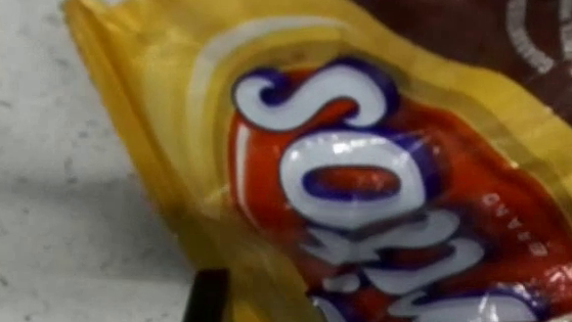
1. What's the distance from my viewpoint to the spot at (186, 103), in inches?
5.2
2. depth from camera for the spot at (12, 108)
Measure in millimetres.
149
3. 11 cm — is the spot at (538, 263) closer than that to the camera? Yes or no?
no
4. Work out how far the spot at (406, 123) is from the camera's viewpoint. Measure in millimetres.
128
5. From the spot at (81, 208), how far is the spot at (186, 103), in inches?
2.0
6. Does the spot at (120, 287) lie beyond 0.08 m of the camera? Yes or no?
yes
